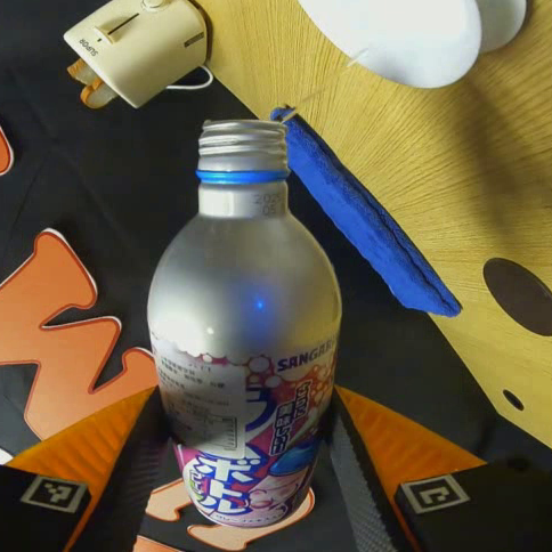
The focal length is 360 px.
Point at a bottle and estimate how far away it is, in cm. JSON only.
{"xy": [243, 289], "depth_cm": 9.4}
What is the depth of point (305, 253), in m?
0.104
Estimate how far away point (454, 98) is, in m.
0.173
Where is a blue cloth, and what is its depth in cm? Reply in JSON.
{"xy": [359, 214], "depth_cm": 45.0}
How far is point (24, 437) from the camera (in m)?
0.555
